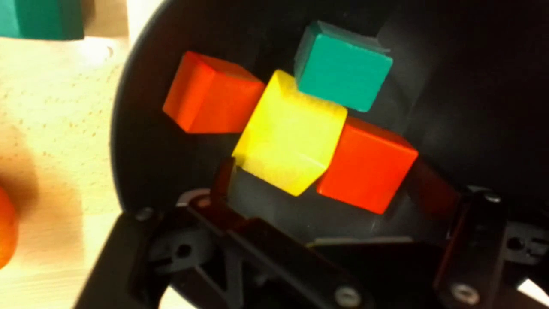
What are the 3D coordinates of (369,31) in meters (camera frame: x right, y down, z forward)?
(0.047, -0.063, 0.158)

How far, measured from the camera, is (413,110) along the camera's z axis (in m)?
0.172

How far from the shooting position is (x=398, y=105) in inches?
6.77

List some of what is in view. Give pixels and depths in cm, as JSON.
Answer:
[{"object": "green block", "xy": [345, 71], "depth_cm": 12.8}, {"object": "red-orange block", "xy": [369, 167], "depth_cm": 15.4}, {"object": "yellow block", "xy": [291, 137], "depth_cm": 14.6}]

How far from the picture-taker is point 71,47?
0.172 metres

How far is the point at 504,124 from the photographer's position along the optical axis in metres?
0.153

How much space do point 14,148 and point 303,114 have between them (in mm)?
186

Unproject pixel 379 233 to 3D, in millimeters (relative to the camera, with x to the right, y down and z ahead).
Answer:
(64, 48, 194)

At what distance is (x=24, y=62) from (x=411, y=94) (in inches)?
8.48

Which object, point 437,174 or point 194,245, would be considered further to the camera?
point 437,174

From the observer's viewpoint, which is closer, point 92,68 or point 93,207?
point 92,68

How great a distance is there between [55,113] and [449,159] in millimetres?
228

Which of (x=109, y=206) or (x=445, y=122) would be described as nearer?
(x=445, y=122)

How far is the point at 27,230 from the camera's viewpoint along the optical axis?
0.223 meters

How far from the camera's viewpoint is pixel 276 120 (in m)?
0.146

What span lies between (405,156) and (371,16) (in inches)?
2.78

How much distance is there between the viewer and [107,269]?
8.2 centimetres

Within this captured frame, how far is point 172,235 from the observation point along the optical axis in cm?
10.8
